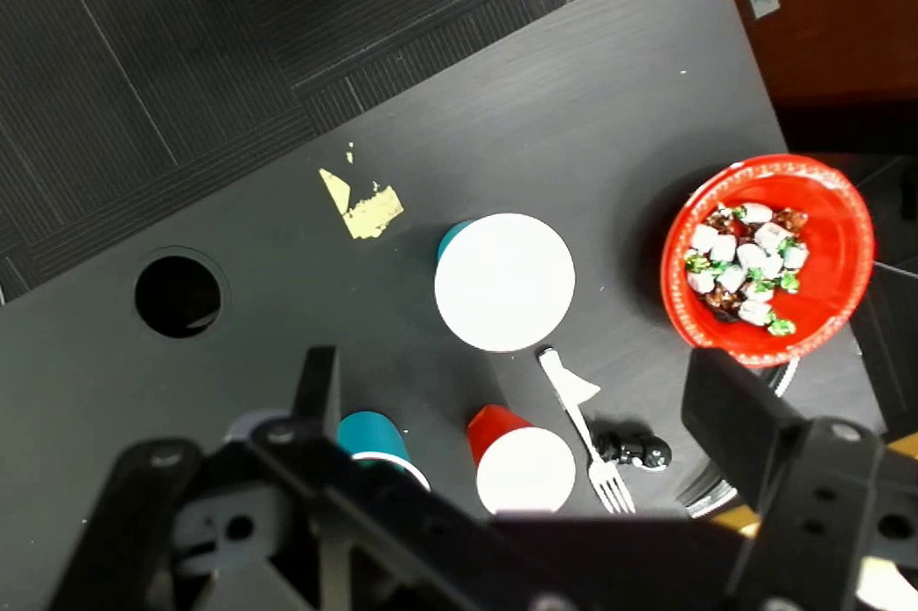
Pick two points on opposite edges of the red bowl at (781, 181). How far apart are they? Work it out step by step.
True span ≈ 17.0 cm
Edges: (673, 223), (863, 293)
Span in the image = sqrt((863 - 673)^2 + (293 - 223)^2) = 202 px
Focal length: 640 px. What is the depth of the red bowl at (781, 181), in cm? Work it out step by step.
Depth = focal length * true span / span in the image = 640 * 17.0 / 202 = 53.9 cm
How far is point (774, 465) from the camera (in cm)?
12.2
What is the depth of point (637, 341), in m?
0.585
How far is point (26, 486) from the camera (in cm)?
58.5
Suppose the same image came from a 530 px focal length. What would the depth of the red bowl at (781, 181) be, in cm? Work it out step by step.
Depth = focal length * true span / span in the image = 530 * 17.0 / 202 = 44.6 cm
